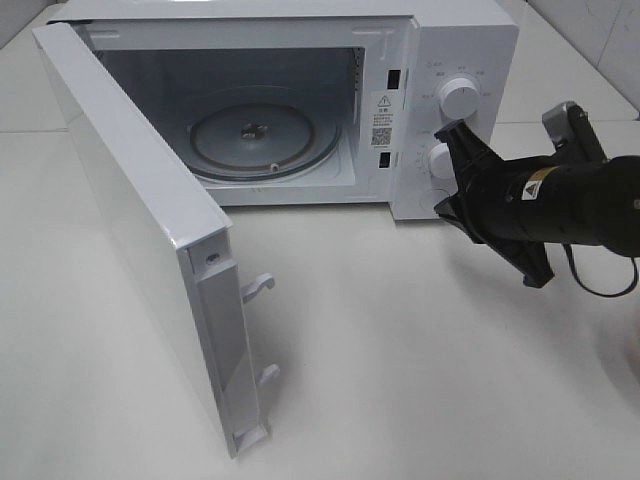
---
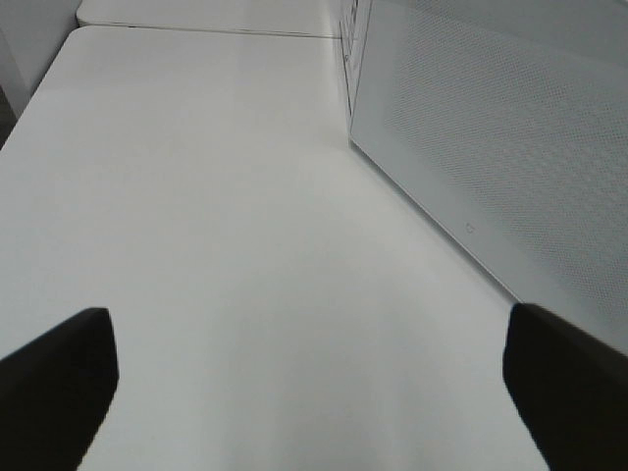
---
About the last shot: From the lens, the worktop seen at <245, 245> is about 0.418 m away.
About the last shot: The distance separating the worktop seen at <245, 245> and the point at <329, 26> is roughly 0.444 m.
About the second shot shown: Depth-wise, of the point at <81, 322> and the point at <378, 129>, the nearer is the point at <81, 322>.
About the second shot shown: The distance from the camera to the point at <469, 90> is 0.365 m.
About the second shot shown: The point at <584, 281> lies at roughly 0.326 m from the camera.
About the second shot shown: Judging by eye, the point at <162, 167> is 0.480 m from the camera.
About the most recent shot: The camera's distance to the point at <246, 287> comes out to 0.388 m.
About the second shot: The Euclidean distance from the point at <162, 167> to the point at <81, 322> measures 0.394 m.
